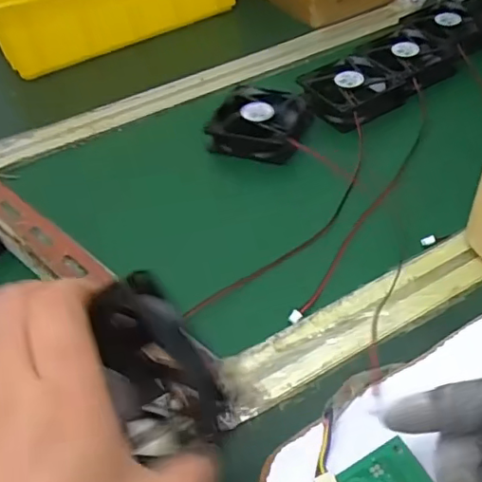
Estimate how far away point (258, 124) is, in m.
0.528
